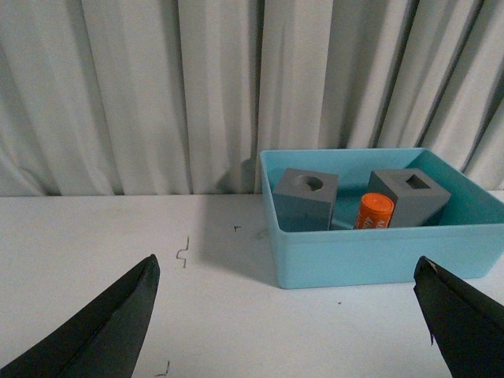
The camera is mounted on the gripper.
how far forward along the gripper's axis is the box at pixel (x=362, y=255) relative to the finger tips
About 220 mm.

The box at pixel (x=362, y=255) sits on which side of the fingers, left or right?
Right.

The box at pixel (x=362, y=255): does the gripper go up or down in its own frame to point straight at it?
Down.

